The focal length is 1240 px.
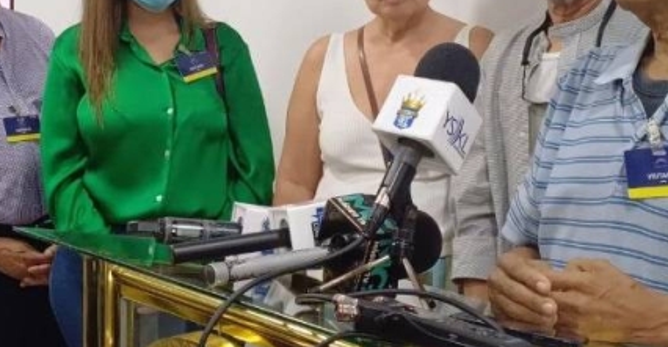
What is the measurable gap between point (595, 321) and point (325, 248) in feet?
0.99

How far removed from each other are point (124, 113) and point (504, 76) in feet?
2.56

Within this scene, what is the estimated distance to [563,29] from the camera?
210cm

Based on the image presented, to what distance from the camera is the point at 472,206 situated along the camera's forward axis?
218 centimetres

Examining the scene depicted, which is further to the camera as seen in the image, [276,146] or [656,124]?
[276,146]

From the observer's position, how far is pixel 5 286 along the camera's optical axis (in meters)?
2.77

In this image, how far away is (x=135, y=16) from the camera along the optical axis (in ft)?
8.52

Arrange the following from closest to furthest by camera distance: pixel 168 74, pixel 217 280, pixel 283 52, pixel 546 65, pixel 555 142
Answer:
pixel 217 280 → pixel 555 142 → pixel 546 65 → pixel 168 74 → pixel 283 52

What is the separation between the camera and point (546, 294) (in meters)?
1.39

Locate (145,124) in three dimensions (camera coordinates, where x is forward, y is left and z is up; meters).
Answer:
(2.49, 0.38, 0.10)

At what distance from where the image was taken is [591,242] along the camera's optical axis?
4.95 ft

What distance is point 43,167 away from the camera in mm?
2613

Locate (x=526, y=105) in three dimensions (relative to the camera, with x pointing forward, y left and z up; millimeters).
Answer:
(2117, -326, 115)

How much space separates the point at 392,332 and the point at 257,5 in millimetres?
2304

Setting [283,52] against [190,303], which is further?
[283,52]

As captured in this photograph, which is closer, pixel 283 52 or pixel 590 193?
pixel 590 193

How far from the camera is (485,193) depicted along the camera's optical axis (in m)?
2.18

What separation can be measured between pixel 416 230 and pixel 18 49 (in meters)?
1.76

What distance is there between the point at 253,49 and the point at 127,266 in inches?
75.9

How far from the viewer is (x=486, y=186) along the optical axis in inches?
85.6

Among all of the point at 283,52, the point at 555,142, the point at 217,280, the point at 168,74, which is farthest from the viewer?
the point at 283,52

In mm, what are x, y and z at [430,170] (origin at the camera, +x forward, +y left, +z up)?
(2262, -175, 6)

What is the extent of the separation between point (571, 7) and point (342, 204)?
3.04ft
